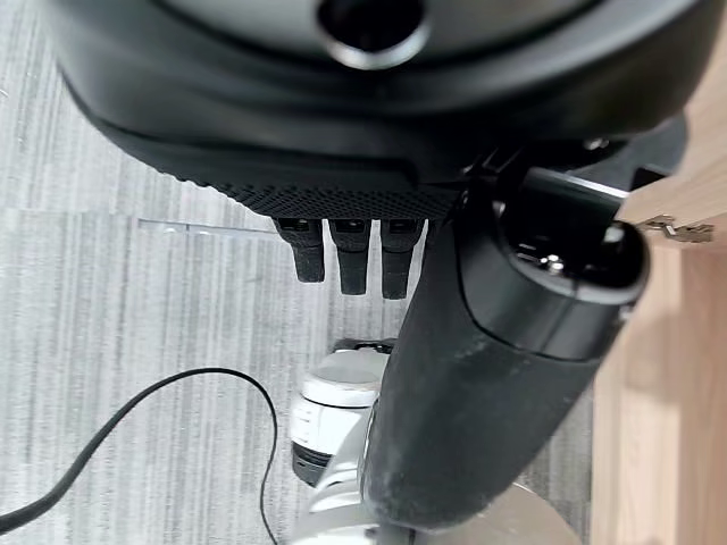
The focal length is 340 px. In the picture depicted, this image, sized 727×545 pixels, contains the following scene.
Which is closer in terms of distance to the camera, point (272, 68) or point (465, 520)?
point (272, 68)

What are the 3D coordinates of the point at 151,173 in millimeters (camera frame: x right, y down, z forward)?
(-394, -194, 592)

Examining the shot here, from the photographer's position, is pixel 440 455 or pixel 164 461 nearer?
pixel 440 455

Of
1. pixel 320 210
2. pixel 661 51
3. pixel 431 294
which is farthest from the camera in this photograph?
pixel 320 210

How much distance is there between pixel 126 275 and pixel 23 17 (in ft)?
1.685

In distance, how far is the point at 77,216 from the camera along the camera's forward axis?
0.576 metres

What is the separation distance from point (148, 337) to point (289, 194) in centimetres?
62.9

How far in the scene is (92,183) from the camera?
1.907ft

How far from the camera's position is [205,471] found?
0.568 meters

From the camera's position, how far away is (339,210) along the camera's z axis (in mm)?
85

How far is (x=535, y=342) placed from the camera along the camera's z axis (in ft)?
0.171

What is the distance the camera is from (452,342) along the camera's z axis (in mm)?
58

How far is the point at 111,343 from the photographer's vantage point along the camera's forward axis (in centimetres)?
57.0

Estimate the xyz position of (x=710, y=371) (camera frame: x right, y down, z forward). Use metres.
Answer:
(0.560, 0.146, 0.581)

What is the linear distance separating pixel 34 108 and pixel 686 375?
1.201 meters

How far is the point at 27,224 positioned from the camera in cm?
56.8

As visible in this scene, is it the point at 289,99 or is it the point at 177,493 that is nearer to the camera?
the point at 289,99

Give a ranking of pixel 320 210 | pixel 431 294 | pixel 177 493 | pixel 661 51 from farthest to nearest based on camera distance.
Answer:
pixel 177 493 > pixel 320 210 > pixel 431 294 > pixel 661 51

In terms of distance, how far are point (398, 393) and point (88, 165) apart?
2.468 ft

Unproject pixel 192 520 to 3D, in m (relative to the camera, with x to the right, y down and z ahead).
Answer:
(-0.307, 0.383, 0.561)

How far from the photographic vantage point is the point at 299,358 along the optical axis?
1.953 feet

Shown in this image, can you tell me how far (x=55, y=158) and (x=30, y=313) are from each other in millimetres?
264

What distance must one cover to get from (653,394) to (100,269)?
945 mm
